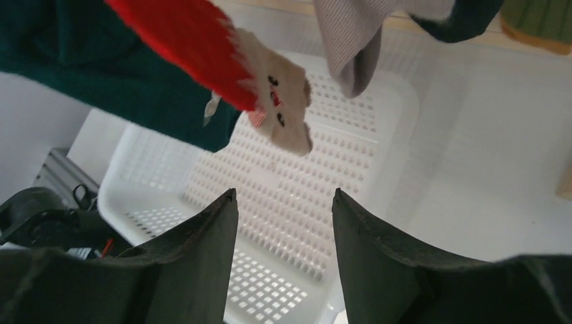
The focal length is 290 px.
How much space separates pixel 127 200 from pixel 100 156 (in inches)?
10.03

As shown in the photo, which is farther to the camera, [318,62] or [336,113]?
[336,113]

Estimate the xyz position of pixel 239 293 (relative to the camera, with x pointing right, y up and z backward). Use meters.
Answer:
(-0.049, -0.131, -0.288)

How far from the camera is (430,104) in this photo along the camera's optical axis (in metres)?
0.331

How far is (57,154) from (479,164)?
2.645ft

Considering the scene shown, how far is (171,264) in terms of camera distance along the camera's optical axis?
0.203 ft

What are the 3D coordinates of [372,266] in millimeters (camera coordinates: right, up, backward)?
(23, -29, -80)

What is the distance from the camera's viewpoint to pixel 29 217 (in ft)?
1.263

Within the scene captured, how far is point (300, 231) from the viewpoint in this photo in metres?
0.357

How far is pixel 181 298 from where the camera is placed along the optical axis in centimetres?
6.7

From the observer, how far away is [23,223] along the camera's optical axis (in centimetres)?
38.0

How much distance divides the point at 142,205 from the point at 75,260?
1.356ft

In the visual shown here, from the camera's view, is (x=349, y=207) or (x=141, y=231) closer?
(x=349, y=207)

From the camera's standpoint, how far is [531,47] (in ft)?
0.980

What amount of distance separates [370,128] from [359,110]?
2.9cm

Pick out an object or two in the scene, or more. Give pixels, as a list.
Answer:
- grey sock [351,48]

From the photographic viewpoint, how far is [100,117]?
62.1 cm

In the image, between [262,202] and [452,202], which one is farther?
[262,202]
